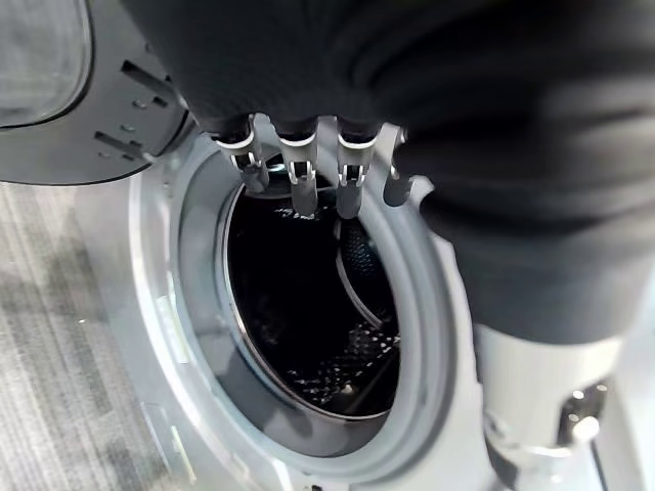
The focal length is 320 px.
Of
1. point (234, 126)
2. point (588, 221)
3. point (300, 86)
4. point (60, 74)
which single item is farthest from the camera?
point (60, 74)

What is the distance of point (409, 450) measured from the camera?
22.3cm

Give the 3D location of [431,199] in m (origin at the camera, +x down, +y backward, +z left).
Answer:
(-0.014, -0.069, -0.021)

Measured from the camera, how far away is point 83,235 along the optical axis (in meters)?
0.522

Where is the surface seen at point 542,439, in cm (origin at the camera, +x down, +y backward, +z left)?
(4.2, -7.6, -4.9)

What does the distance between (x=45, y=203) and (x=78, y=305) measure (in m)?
0.173

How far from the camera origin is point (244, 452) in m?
0.363

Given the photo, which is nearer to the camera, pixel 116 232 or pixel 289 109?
pixel 289 109

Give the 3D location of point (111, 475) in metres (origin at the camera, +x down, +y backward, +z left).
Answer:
(0.331, -0.498, 0.355)

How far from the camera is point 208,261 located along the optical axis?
0.383 m

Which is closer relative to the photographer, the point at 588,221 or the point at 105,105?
the point at 588,221

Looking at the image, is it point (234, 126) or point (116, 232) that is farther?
point (116, 232)

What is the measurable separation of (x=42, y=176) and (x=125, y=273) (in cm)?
15.8

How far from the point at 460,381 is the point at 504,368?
12.6 cm

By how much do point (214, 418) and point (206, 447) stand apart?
0.197 feet

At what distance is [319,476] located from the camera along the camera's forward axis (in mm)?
295

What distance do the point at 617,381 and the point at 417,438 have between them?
123 millimetres

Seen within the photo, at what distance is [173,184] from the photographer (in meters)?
0.328

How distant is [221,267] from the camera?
396mm

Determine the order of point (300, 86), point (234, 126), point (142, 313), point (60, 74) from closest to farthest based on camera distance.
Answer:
point (300, 86) → point (234, 126) → point (60, 74) → point (142, 313)

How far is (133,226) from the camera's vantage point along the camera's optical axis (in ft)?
1.292

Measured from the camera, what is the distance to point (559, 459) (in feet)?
0.256

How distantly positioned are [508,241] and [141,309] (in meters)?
0.465
